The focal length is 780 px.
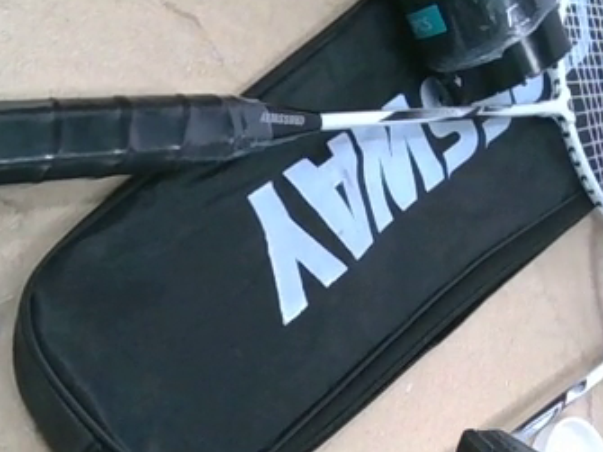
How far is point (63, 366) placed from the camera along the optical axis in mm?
218

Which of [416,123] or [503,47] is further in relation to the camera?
[416,123]

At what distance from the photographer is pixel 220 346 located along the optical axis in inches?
10.30

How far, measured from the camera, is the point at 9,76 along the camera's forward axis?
10.31 inches

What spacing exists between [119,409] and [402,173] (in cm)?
20.4

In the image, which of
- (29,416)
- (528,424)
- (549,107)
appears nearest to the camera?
(29,416)

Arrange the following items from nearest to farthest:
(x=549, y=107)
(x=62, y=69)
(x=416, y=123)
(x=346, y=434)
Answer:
1. (x=62, y=69)
2. (x=346, y=434)
3. (x=416, y=123)
4. (x=549, y=107)

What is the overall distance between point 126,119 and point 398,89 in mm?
185

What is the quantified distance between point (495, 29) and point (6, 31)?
0.215 m

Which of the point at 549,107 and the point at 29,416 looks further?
the point at 549,107

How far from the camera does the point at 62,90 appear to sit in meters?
0.274

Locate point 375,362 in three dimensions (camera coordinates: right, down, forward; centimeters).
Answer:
(3.0, 5.6, 31.0)

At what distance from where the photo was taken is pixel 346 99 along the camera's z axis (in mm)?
364

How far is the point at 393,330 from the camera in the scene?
1.070 ft

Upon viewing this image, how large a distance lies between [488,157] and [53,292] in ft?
0.900

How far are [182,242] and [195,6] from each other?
0.110m

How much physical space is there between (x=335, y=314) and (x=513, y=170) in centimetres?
18.6

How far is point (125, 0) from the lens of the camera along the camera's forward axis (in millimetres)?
306

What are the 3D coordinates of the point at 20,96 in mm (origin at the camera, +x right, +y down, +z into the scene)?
(-94, -43, 262)

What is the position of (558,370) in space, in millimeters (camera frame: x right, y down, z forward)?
(141, 80, 423)

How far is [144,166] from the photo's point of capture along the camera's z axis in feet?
0.844

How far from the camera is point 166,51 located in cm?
31.0
